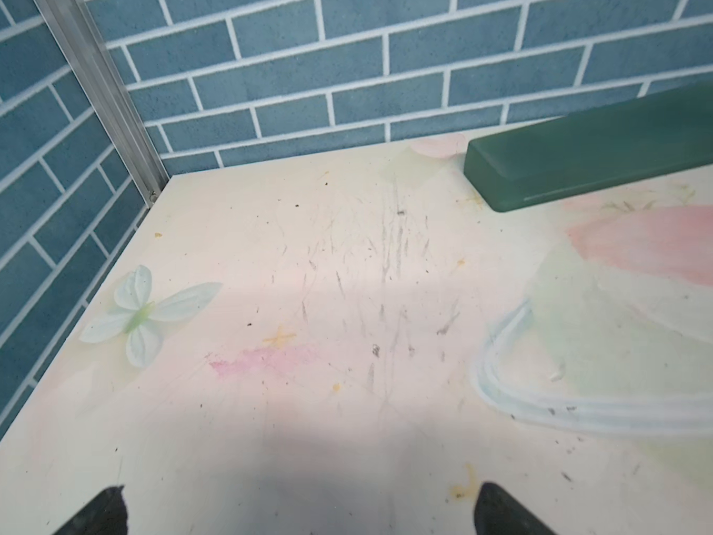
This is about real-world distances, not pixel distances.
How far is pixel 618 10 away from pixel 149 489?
0.511 m

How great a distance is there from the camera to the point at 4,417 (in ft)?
0.808

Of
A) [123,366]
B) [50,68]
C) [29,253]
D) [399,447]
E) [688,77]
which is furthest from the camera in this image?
[688,77]

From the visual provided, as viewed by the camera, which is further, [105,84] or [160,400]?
[105,84]

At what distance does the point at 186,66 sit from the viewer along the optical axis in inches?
14.79

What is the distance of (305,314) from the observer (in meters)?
0.248

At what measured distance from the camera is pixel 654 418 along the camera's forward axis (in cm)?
18.8

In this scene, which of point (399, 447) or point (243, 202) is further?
point (243, 202)

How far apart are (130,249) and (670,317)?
16.54 inches

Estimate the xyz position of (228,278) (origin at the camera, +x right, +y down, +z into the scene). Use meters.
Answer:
(-0.109, 0.010, 0.283)

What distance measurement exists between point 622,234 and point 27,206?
0.484 metres

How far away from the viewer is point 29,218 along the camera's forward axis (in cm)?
28.7

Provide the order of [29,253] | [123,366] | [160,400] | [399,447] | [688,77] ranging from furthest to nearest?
1. [688,77]
2. [29,253]
3. [123,366]
4. [160,400]
5. [399,447]

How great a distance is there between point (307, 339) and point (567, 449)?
0.477 ft

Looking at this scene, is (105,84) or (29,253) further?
(105,84)

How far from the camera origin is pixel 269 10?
0.353 m

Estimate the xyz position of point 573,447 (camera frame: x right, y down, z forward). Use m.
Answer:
(0.099, 0.079, 0.179)

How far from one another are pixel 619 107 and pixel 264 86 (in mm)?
334

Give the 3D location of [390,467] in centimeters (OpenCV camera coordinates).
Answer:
(1.6, 9.3, 17.5)

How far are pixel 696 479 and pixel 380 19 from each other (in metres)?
0.382

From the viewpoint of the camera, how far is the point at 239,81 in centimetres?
38.8

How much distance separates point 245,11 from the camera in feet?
1.156

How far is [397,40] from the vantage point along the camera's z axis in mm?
375
